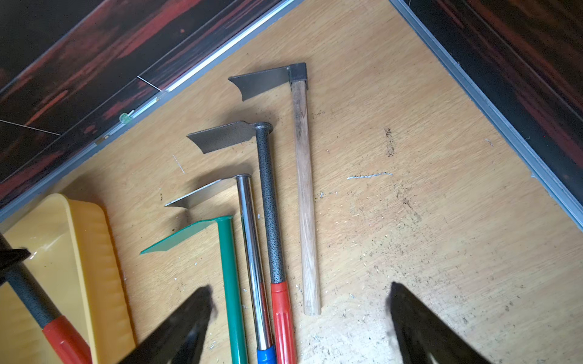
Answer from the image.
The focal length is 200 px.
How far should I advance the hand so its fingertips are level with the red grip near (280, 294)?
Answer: ~12.9 cm
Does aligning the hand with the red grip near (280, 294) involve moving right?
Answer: no
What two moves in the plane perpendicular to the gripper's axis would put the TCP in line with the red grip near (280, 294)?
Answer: 2.3 cm to the left, 17.8 cm down
